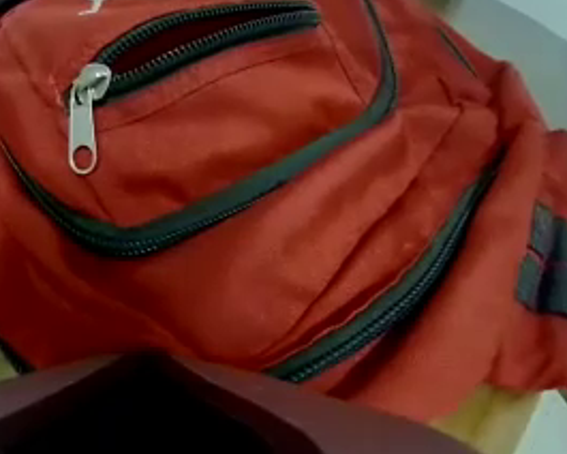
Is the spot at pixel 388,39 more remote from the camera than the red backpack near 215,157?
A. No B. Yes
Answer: B. Yes
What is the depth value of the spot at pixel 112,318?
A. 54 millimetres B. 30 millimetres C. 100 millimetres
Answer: C. 100 millimetres
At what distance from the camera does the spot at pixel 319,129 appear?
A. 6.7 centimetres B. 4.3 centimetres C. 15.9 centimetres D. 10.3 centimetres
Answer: C. 15.9 centimetres
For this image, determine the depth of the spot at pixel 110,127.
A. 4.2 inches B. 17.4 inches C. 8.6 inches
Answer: A. 4.2 inches
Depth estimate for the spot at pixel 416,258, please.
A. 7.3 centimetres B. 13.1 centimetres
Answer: B. 13.1 centimetres
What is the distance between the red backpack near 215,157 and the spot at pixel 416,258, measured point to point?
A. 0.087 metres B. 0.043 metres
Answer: A. 0.087 metres
